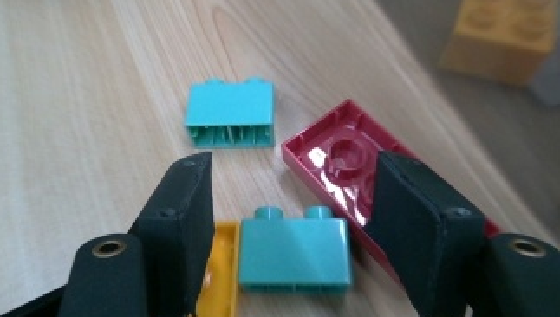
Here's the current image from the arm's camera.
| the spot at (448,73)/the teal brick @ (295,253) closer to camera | the teal brick @ (295,253) |
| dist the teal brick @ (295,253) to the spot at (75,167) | 0.093 m |
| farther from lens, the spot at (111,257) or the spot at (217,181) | the spot at (217,181) |
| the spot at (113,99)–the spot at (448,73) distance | 0.139 m |
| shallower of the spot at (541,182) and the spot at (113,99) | the spot at (541,182) |
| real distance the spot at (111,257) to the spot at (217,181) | 0.076 m |
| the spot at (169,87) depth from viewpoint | 0.160 m |
